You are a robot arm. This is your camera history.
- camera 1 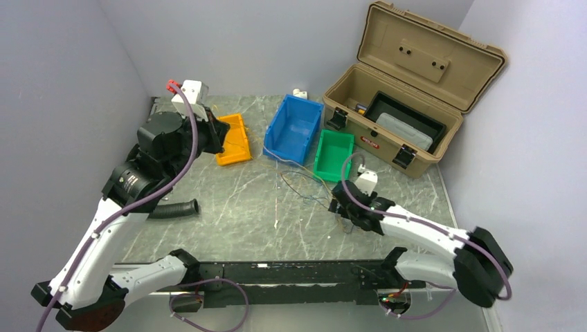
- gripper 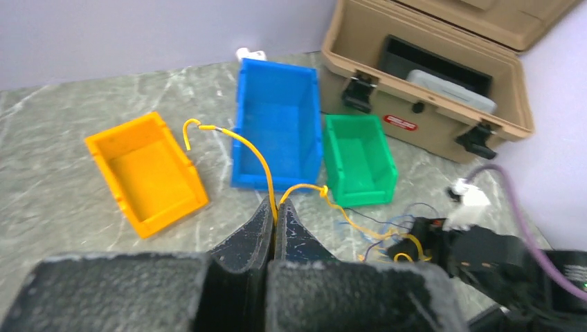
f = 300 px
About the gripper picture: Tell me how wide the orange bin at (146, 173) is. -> ~12.1 cm
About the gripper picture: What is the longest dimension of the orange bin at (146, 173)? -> ~18.6 cm
